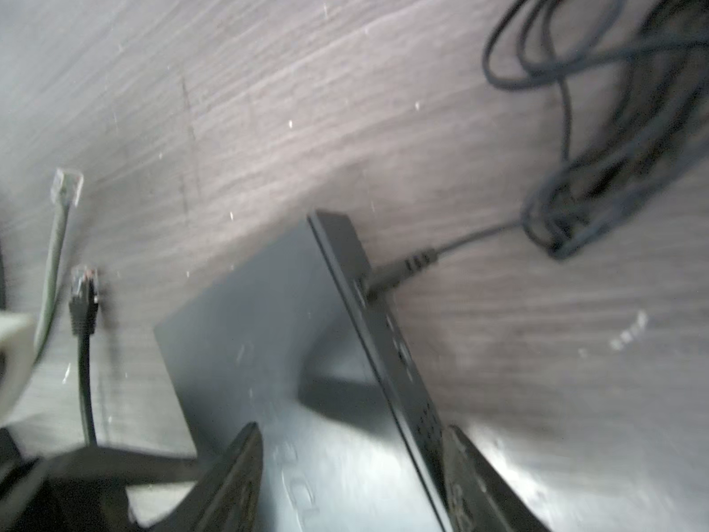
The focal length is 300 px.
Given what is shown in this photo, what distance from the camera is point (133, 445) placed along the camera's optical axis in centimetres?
20.1

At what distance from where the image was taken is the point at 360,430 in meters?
0.10

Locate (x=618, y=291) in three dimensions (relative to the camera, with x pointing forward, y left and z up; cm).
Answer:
(8.6, -7.5, -0.7)

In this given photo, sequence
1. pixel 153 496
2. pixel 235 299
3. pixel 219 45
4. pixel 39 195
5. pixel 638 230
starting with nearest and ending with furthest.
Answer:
pixel 638 230 < pixel 235 299 < pixel 219 45 < pixel 153 496 < pixel 39 195

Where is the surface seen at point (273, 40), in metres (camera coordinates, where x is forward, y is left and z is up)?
(0.128, 0.035, 0.090)

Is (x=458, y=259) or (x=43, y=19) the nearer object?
(x=458, y=259)

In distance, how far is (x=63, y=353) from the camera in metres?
0.23

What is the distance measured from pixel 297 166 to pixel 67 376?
0.26 m

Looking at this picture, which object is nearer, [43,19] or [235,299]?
[235,299]

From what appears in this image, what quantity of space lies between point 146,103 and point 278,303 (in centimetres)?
14.5

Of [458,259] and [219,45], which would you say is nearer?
[458,259]

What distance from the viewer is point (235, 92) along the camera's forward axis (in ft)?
0.46

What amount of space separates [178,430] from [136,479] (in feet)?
0.14

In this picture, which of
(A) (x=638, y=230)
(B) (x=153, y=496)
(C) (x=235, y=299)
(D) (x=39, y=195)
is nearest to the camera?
(A) (x=638, y=230)

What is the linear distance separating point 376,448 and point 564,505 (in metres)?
0.06

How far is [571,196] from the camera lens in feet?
0.29

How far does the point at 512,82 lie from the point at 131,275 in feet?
0.71

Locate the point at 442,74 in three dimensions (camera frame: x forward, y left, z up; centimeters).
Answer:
(10.1, -2.9, 6.0)

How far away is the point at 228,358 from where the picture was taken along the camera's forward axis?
0.12 meters

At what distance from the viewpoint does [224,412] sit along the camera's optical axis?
0.404 ft

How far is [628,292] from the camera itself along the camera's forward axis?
0.09m

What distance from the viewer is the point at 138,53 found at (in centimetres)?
16.6

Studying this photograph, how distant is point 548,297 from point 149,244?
0.20 metres
